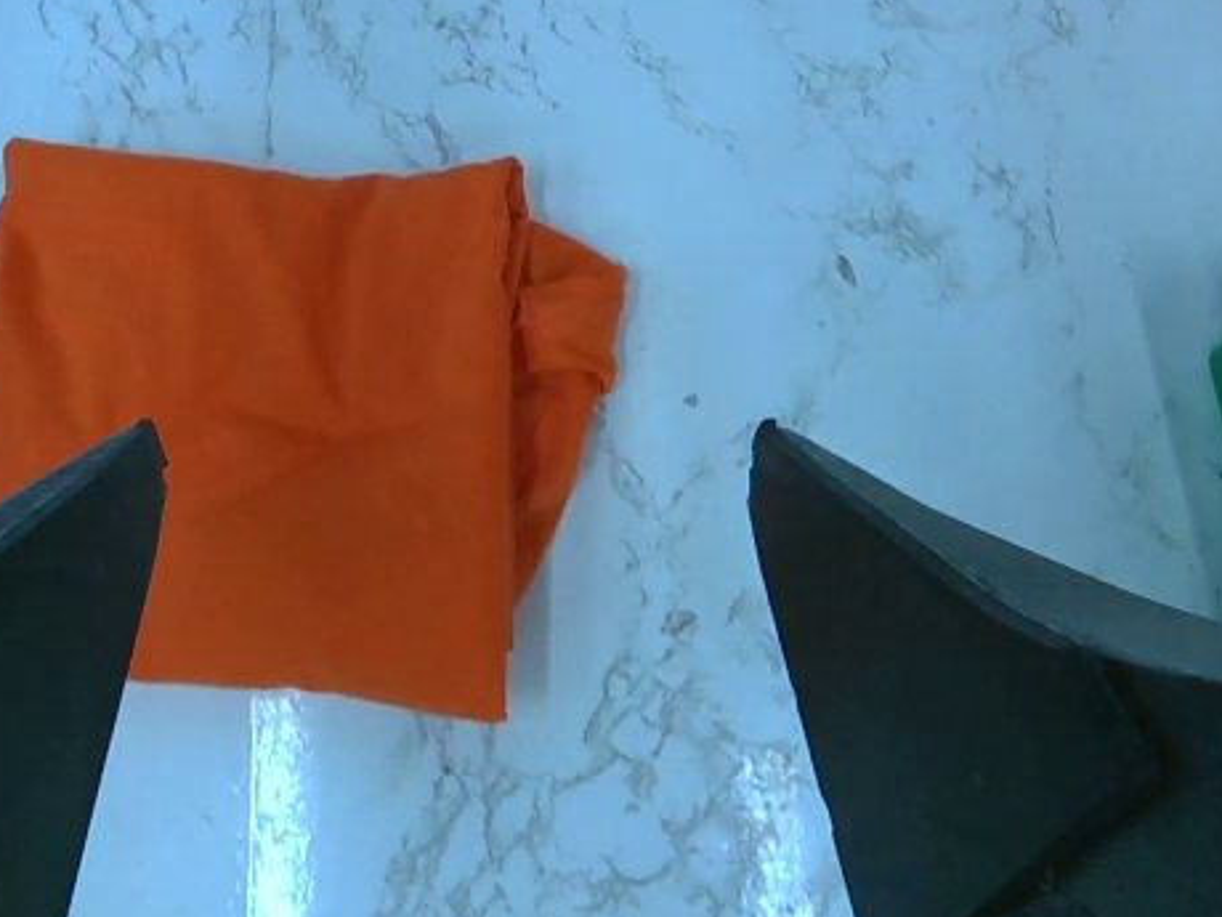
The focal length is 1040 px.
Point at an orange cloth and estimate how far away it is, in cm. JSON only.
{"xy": [367, 360], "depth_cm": 39.4}
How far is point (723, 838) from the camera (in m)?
0.348
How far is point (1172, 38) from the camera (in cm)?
42.0
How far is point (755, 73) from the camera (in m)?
0.441
